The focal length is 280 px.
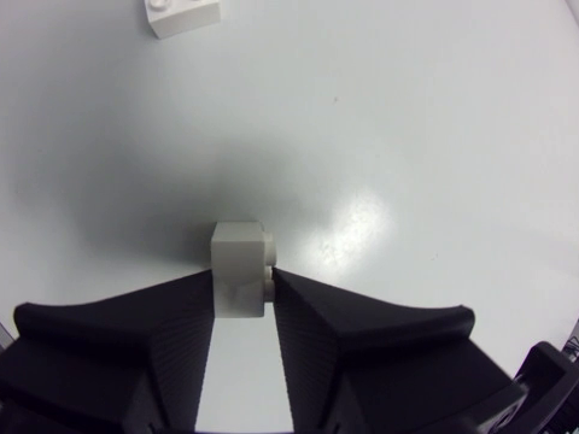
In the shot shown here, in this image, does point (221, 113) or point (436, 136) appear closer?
point (221, 113)

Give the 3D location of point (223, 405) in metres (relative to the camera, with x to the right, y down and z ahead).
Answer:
(-0.037, 0.124, 0.145)

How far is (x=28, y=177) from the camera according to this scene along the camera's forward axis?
96mm

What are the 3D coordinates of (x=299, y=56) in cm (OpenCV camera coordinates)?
(0.7, -7.4, 11.1)

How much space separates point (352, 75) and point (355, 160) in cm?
4.2

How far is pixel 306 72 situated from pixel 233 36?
0.125 feet

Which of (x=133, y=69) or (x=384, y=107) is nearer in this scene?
(x=133, y=69)

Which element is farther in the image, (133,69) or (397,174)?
(397,174)

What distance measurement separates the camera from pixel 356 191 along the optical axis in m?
0.129

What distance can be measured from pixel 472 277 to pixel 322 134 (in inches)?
5.65

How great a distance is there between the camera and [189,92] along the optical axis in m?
0.106

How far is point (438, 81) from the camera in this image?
0.126 meters

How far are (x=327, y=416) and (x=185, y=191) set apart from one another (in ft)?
0.337

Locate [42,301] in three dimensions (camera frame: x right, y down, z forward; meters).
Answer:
(-0.147, 0.056, 0.111)

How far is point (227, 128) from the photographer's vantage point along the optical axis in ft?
0.370

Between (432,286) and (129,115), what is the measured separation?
7.48 inches

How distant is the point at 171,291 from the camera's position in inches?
3.04

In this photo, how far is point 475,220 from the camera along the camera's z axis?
14.8cm

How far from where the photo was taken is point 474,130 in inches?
5.35

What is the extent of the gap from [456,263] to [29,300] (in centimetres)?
27.3

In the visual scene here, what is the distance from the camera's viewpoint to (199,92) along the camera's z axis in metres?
0.107
